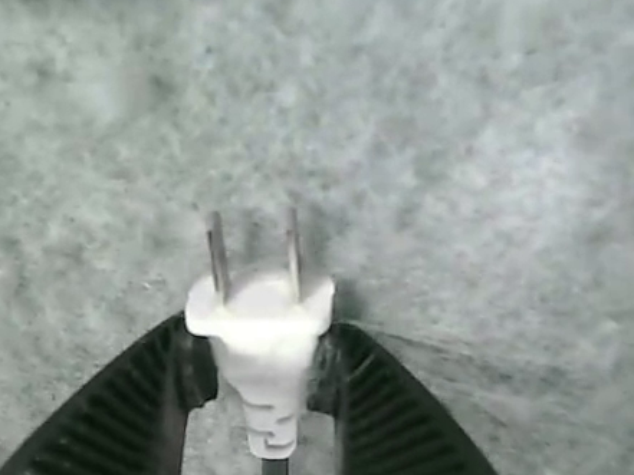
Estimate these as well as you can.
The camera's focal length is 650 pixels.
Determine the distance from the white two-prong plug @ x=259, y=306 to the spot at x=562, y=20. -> 71 millimetres
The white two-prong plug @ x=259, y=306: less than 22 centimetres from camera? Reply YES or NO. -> YES
